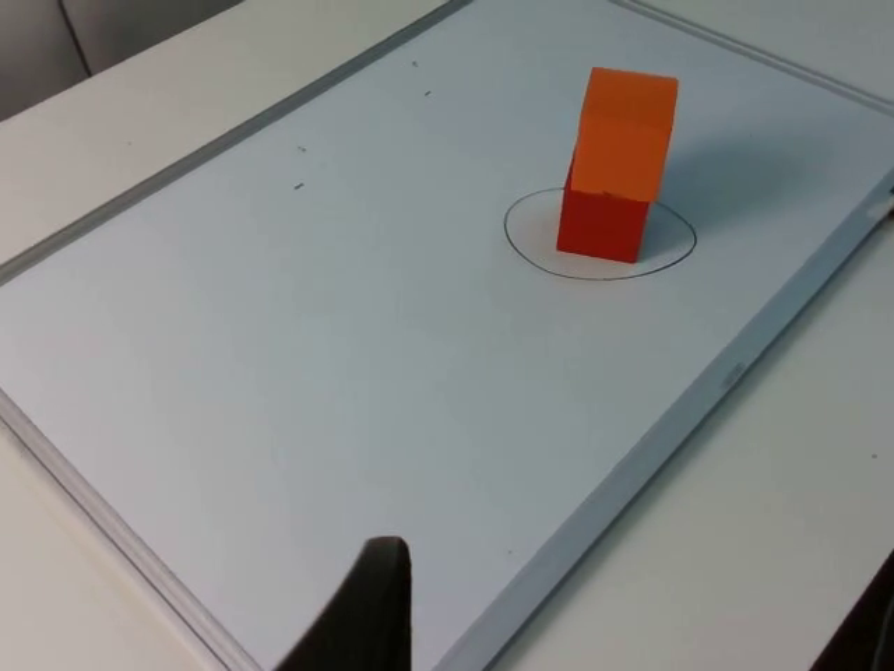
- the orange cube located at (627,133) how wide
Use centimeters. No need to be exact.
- About 5 centimeters across.
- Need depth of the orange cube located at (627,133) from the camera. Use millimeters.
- 466 millimeters from the camera.
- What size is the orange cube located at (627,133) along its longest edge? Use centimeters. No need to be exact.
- It's about 11 centimeters long.
